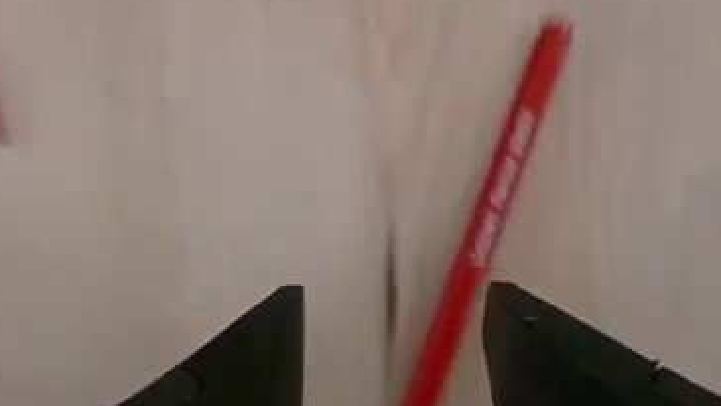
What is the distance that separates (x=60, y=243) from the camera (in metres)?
0.149

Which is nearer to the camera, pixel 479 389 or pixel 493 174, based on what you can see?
pixel 479 389

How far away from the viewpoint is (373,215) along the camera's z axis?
0.490 feet

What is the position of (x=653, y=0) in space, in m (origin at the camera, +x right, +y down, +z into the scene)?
(0.069, -0.048, 0.155)

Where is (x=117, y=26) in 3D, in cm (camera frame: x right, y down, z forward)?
(-6.1, -4.4, 15.6)

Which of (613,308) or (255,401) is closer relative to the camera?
(255,401)

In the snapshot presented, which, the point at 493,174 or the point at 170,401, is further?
the point at 493,174

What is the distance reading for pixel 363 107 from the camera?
0.152 meters

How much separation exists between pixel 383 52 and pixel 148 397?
0.109 metres

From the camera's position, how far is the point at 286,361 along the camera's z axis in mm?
91

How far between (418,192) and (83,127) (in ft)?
0.272

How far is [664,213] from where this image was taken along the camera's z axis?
0.149m

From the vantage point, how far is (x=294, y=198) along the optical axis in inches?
5.90

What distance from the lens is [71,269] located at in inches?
5.84

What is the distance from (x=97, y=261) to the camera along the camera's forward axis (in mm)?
148

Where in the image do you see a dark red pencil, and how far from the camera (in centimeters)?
(477,247), 14.7 centimeters

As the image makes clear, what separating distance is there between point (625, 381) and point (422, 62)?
0.099m

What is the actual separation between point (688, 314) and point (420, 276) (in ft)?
0.197
